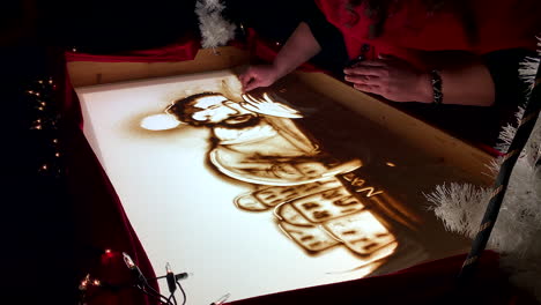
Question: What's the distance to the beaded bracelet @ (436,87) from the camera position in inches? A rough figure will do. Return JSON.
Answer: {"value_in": 48}

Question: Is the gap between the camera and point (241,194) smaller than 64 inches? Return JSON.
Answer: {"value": true}

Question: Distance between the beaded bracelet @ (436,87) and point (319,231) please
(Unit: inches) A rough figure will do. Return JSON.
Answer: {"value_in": 15}

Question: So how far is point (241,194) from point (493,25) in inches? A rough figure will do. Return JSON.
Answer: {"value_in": 21}

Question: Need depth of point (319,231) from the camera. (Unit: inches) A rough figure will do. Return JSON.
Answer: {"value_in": 43}

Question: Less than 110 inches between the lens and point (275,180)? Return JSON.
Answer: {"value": true}

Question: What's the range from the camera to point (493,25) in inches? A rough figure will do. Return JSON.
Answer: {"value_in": 45}

